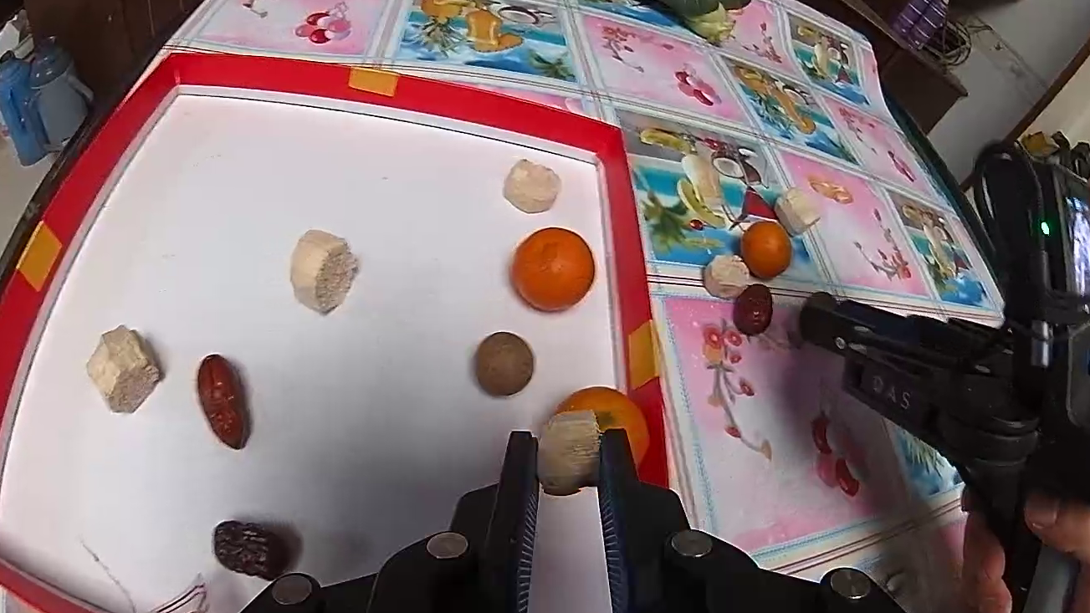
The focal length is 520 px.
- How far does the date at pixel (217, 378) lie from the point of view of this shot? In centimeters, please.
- 14.0 cm
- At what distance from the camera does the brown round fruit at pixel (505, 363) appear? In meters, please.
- 0.177 m
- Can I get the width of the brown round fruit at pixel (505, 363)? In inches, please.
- 0.8 in
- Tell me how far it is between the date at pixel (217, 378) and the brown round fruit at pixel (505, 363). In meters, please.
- 0.101 m
